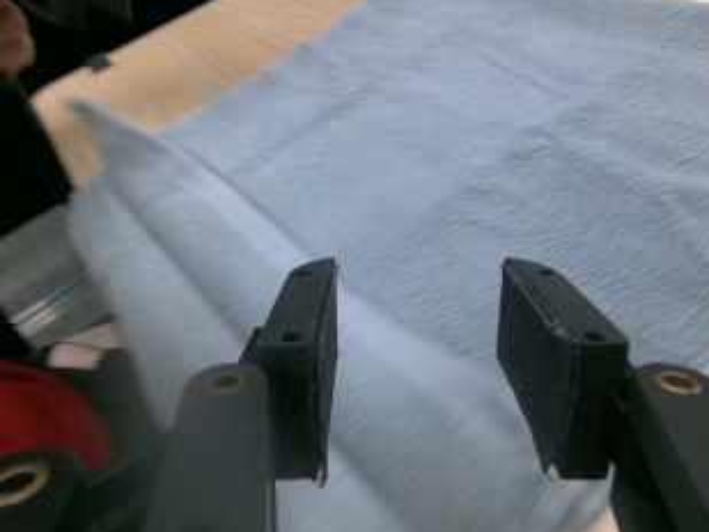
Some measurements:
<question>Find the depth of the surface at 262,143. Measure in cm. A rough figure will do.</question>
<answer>roughly 32 centimeters</answer>
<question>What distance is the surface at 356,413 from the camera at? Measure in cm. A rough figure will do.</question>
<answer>roughly 19 centimeters</answer>
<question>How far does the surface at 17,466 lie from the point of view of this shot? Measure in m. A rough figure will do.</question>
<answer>roughly 0.06 meters</answer>
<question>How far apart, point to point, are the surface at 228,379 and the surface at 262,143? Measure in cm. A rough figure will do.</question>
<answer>roughly 27 centimeters</answer>
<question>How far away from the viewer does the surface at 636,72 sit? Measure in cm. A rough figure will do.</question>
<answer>roughly 27 centimeters</answer>
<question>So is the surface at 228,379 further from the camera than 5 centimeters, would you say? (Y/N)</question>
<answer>Y</answer>
